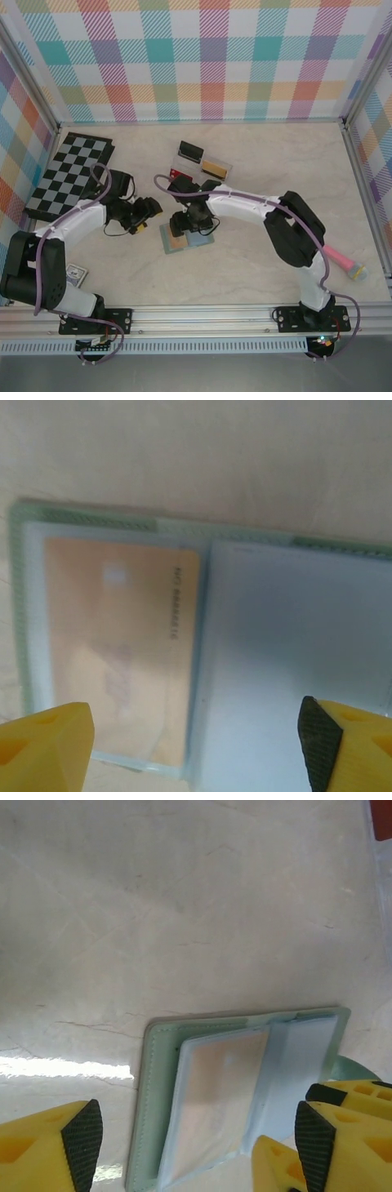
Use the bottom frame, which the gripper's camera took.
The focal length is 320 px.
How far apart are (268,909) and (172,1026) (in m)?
0.07

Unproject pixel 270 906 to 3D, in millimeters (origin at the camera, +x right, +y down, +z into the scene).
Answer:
(37, -45, 160)

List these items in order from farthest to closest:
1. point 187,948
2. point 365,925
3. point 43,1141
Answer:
point 365,925 > point 187,948 > point 43,1141

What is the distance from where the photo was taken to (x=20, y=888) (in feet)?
0.33

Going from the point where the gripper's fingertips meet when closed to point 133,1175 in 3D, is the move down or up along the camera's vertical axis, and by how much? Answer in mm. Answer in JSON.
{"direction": "down", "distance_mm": 60}

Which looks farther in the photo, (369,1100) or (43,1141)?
(369,1100)

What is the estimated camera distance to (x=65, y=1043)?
0.413 ft

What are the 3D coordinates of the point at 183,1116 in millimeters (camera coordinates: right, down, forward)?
(-7, 62, 165)

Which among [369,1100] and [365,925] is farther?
[365,925]

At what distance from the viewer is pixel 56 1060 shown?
0.13 meters

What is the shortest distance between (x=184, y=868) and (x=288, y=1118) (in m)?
0.19

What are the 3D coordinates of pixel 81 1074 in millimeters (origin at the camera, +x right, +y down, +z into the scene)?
(-48, 33, 135)

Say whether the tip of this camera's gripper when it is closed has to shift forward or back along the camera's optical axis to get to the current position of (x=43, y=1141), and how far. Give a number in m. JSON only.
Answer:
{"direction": "back", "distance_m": 0.027}

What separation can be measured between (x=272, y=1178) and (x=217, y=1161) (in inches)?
3.09

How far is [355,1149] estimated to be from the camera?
6.2 centimetres

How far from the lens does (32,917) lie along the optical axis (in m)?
0.10

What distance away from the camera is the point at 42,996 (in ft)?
0.38

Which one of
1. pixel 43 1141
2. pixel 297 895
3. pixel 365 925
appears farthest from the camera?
pixel 365 925

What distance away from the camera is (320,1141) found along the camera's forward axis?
0.249 ft

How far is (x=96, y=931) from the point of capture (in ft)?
0.39

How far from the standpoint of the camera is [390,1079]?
1.134ft

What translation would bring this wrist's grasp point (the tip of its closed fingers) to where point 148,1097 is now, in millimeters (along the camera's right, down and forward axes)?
(-23, 13, 60)

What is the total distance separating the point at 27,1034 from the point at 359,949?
207 millimetres

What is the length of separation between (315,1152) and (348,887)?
16.1cm

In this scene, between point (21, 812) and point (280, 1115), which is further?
point (280, 1115)

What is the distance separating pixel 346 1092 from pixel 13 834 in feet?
0.67

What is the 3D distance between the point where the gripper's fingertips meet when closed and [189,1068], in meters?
0.06
